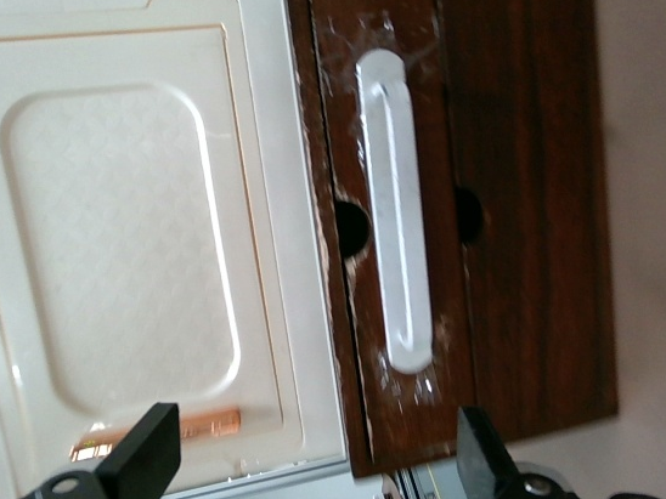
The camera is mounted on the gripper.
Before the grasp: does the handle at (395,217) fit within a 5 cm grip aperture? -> yes
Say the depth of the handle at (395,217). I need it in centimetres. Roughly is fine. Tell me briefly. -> In this image, the depth of the handle at (395,217) is roughly 30 cm.
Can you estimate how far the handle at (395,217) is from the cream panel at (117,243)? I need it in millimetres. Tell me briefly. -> The distance separating the cream panel at (117,243) and the handle at (395,217) is roughly 174 mm.
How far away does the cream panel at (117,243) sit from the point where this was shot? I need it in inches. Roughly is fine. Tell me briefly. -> In this image, the depth of the cream panel at (117,243) is roughly 12 in.
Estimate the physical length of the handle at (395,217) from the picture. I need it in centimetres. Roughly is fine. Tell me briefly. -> The estimate for the length of the handle at (395,217) is 21 cm.
